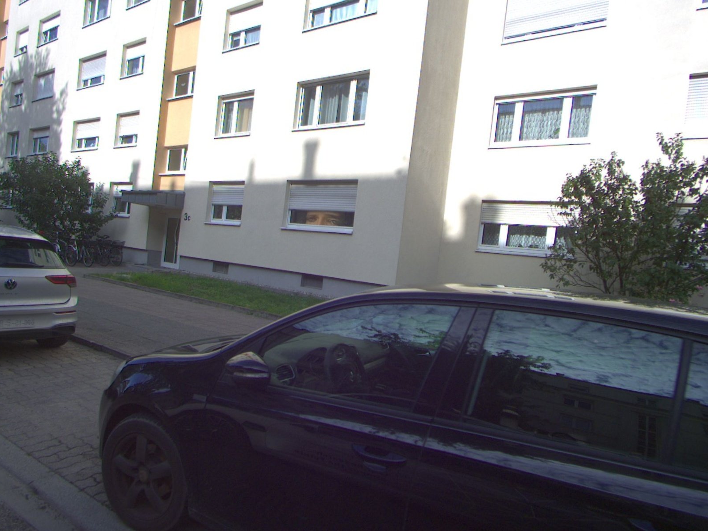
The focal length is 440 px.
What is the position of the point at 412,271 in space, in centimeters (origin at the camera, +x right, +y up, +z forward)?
(149, -14, 1130)

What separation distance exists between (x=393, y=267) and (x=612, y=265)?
464 cm

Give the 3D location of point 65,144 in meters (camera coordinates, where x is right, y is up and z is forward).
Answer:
(-13.73, 5.52, 20.60)

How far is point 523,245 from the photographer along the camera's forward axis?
1198 centimetres

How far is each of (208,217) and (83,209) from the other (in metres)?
6.60

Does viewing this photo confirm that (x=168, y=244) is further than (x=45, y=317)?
Yes

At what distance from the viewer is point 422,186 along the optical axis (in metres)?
11.3

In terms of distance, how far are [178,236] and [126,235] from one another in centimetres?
226

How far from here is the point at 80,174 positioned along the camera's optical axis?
19582 mm

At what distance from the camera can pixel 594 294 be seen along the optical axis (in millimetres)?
10640

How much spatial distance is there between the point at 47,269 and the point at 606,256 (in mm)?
9583

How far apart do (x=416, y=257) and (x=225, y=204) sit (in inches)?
272

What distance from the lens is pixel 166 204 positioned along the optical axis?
15.4 metres

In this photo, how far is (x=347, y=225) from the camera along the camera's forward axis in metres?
12.0

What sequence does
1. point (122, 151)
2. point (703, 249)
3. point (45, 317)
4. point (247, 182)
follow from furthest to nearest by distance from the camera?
point (122, 151)
point (247, 182)
point (703, 249)
point (45, 317)

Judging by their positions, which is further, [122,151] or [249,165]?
[122,151]

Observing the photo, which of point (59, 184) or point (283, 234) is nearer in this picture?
point (283, 234)

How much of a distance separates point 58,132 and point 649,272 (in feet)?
80.2

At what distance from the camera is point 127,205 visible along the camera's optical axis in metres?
18.0

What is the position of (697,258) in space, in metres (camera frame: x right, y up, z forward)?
(6.39, 0.12, 8.28)

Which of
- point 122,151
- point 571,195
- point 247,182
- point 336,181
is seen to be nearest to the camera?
point 571,195

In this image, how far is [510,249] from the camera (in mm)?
11909

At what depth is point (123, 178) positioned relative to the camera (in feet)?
57.9
